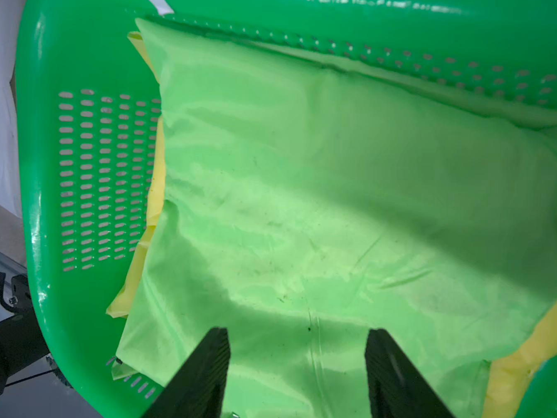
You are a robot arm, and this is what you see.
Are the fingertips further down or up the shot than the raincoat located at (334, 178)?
The fingertips are further down in the shot.
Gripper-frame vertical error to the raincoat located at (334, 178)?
0.030 meters up in the wrist view.
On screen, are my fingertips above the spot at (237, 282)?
No.
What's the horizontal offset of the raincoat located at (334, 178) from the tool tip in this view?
Just about 0.018 meters right.
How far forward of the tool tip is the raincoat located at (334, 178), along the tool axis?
0.064 meters forward.
